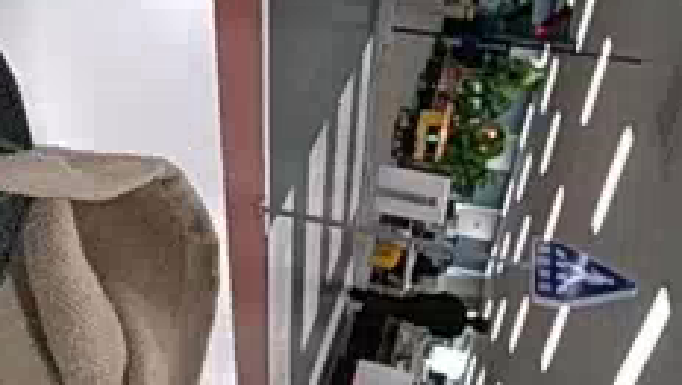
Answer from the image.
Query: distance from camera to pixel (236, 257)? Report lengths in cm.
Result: About 358.6 centimeters.
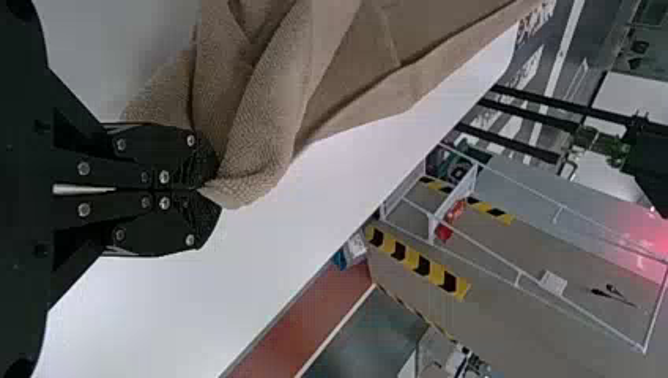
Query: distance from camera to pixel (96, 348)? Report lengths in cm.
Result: About 31.7 centimeters.
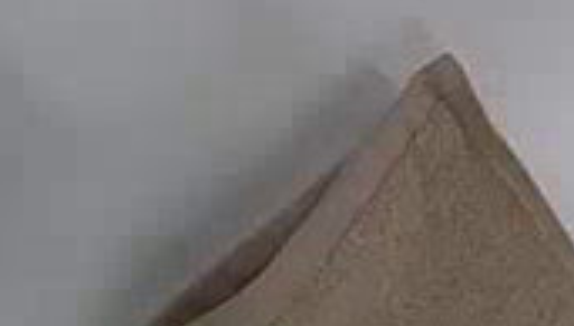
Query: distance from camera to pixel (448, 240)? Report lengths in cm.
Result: About 28.6 centimeters.
